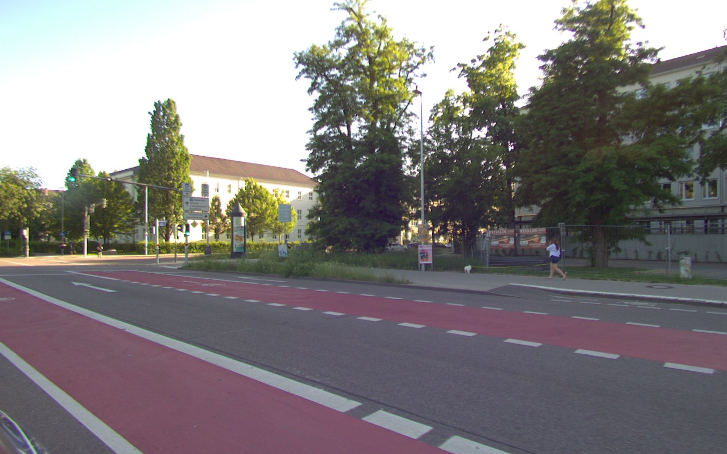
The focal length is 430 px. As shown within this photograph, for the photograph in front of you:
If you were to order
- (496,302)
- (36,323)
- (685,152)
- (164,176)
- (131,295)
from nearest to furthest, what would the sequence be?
(36,323) < (496,302) < (131,295) < (685,152) < (164,176)

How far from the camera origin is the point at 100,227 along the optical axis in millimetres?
62125

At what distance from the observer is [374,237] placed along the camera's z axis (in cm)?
2811

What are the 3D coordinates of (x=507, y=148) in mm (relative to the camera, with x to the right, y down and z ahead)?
(13361, -7125, 39859)

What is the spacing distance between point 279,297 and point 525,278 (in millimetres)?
9858

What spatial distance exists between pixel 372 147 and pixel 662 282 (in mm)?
19877

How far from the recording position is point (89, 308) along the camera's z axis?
372 inches

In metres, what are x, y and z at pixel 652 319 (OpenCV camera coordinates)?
(5.64, 1.76, 8.27)

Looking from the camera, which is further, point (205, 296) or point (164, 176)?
point (164, 176)

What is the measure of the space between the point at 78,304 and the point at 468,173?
17.0 meters

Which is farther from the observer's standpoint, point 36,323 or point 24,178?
point 24,178

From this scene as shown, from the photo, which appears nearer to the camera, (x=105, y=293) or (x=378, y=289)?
(x=105, y=293)

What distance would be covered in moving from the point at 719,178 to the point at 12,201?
74400mm

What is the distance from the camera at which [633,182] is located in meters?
21.0

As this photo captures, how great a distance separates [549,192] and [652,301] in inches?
457

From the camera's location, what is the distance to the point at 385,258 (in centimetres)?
2312

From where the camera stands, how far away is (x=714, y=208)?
128 feet

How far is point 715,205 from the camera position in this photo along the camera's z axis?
3864cm

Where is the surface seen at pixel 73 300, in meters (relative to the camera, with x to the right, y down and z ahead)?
(-7.29, 1.80, 10.93)

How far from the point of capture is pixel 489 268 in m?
19.6

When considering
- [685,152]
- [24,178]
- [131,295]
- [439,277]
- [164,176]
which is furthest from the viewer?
[164,176]

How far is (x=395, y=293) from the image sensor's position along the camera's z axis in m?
13.4

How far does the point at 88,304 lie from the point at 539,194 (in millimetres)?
21949
